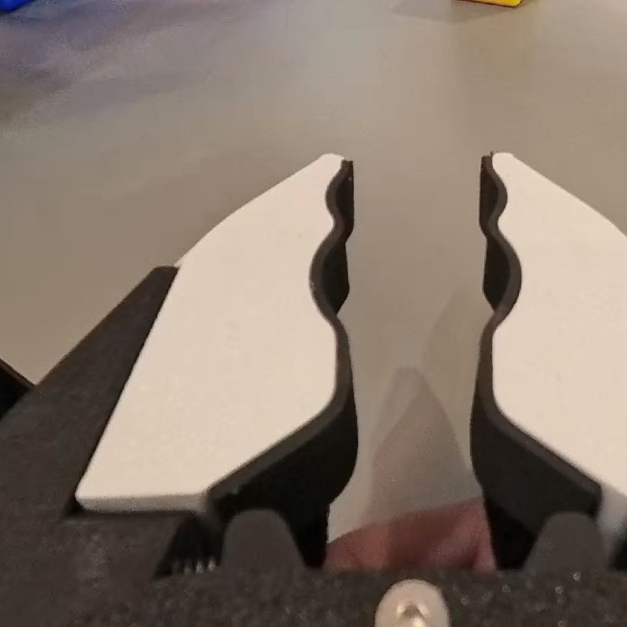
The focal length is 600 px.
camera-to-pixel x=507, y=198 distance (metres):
0.103
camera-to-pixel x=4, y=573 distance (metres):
0.067
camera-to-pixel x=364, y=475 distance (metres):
0.172
